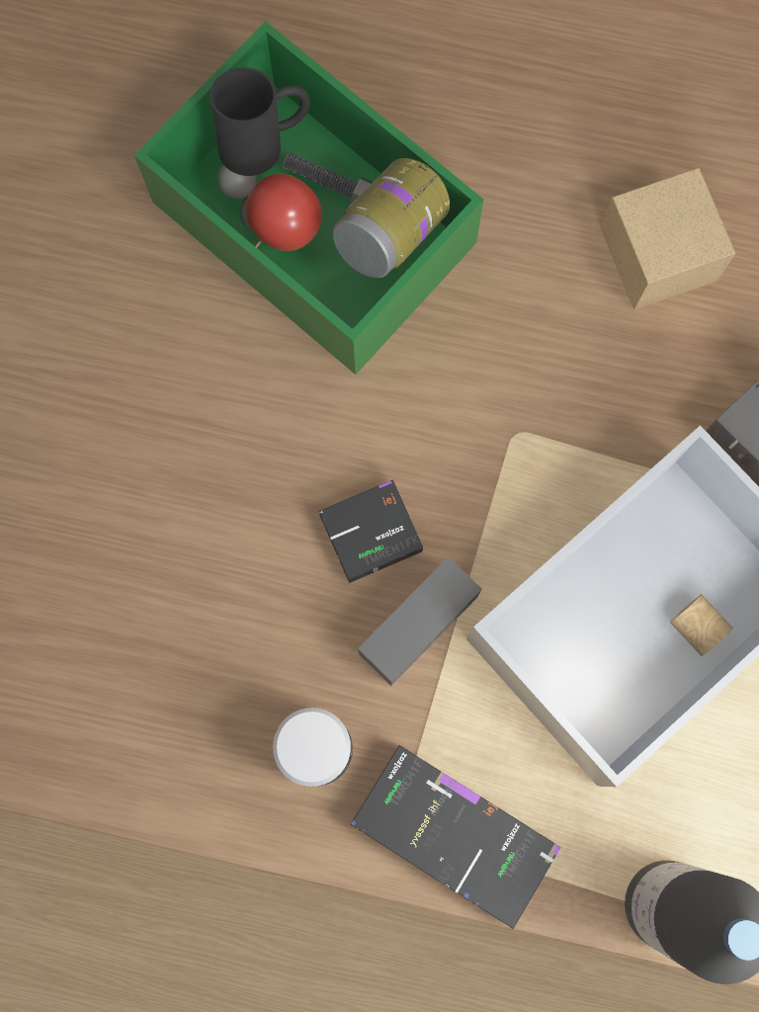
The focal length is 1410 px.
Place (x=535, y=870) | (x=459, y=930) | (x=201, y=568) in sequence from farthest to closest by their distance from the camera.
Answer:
(x=459, y=930) > (x=201, y=568) > (x=535, y=870)

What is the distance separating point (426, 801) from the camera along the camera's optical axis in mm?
1394

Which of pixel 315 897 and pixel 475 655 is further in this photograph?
pixel 315 897

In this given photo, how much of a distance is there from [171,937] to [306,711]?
1086 millimetres

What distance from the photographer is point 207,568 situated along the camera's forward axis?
58.28 inches

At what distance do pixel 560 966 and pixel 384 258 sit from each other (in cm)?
134.2

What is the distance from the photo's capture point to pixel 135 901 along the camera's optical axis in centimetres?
228.1

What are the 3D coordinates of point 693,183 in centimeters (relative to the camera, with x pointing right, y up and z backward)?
(32.8, 33.7, -147.1)

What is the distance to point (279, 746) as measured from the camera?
4.385ft

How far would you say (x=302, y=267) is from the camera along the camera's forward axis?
1540 mm

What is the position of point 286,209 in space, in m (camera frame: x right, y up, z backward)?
(-0.095, 0.303, -1.437)

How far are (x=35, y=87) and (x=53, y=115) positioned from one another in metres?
0.040

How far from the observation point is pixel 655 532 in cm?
148.2

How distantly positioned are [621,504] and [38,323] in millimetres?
658

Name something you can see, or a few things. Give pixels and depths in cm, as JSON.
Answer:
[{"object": "jar", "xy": [391, 217], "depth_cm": 138.8}, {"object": "bolt", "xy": [325, 177], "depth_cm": 153.6}]

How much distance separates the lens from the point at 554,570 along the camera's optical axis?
1.474 metres

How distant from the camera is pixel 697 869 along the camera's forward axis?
1280 mm

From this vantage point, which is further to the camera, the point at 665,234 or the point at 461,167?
the point at 461,167
